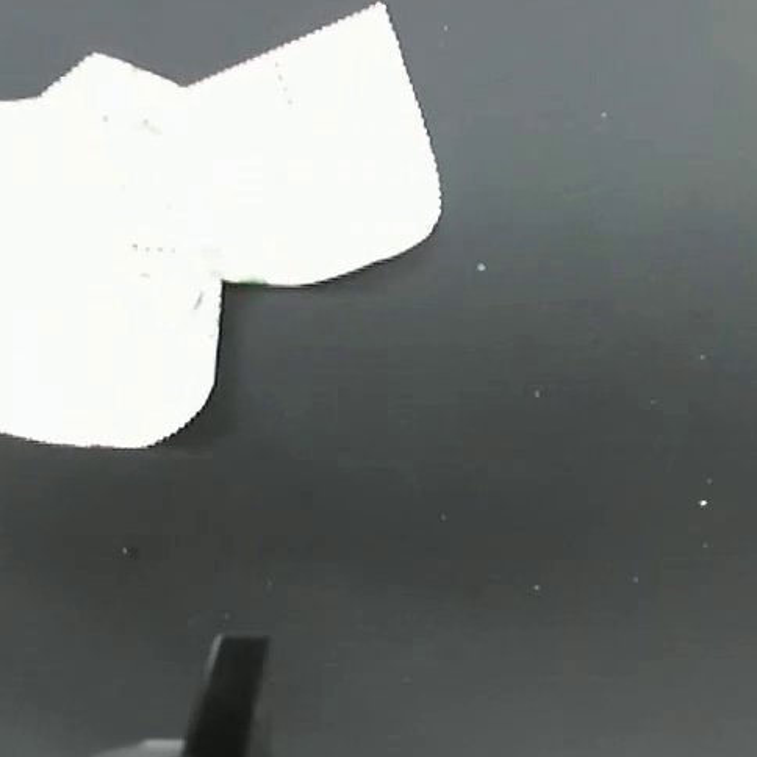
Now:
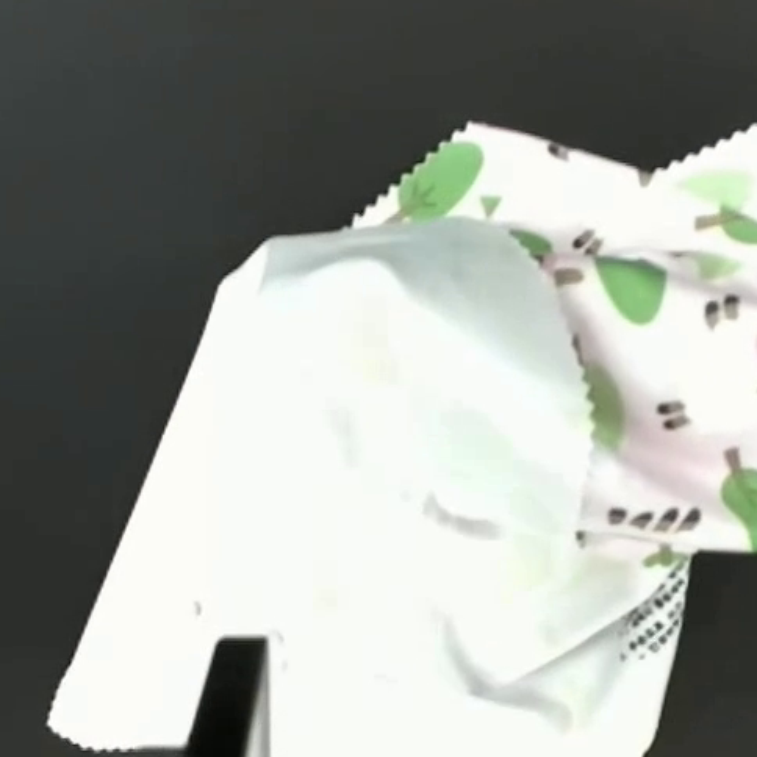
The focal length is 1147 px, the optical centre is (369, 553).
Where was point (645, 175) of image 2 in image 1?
[180, 88]
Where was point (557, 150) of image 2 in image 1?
[136, 70]
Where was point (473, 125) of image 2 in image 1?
[95, 54]
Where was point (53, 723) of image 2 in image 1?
out of view
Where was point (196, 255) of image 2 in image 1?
out of view
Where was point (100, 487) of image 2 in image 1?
out of view
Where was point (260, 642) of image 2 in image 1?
on the gripper
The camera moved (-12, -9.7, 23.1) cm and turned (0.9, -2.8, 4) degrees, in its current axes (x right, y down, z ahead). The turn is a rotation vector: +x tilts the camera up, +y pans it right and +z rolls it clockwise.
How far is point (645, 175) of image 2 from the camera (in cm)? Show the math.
Match in image 1: (180, 88)
Lens distortion: small
Corrected for the turn = (180, 88) rotated by (-0.9, 2.8, -4) degrees = (207, 124)
Parallax in x = 207 − 645 = -438 px
Pixels from centre = 207 − 369 = -162 px
Depth = (focal length × move right − pixels from centre × move ahead) / parallax = (1147 × (-12) − (-162) × 23.1) / (-438) = (-13764 − (-3742.2)) / (-438) = -10021.8 / (-438) = 22.9 cm
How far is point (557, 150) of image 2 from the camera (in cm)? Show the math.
Match in image 1: (136, 70)
Lens distortion: small
Corrected for the turn = (136, 70) rotated by (-0.9, 2.8, -4) degrees = (163, 111)
Parallax in x = 163 − 557 = -394 px
Pixels from centre = 163 − 369 = -206 px
Depth = (focal length × move right − pixels from centre × move ahead) / parallax = (1147 × (-12) − (-206) × 23.1) / (-394) = (-13764 − (-4758.6)) / (-394) = -9005.4 / (-394) = 22.9 cm
